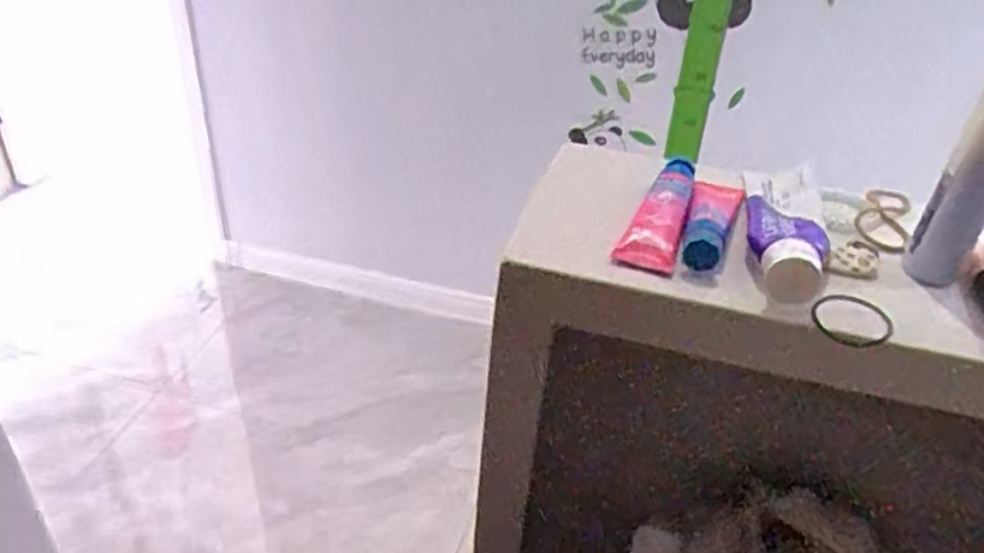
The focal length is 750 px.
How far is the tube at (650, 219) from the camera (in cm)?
49.0
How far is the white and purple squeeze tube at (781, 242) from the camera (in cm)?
48.2
